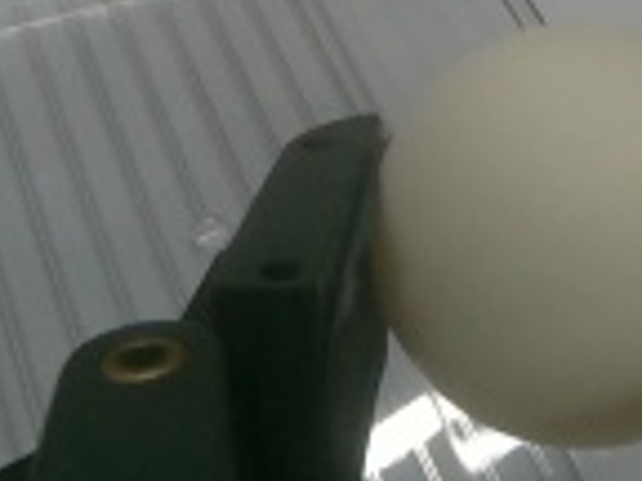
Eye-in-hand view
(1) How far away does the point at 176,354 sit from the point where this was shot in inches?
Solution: 3.0 inches.
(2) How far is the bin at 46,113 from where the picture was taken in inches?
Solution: 8.8 inches.
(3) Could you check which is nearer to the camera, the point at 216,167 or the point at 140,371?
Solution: The point at 140,371.
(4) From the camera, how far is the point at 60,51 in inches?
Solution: 9.1 inches.
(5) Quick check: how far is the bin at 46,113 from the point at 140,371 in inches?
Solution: 6.2 inches.
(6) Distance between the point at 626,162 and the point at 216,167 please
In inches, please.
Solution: 6.2 inches.
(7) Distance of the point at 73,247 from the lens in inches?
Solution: 8.2 inches.
